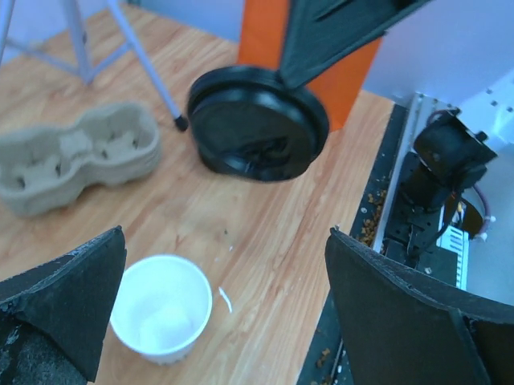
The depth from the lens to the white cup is 37.4 centimetres.
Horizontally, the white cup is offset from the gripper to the left.
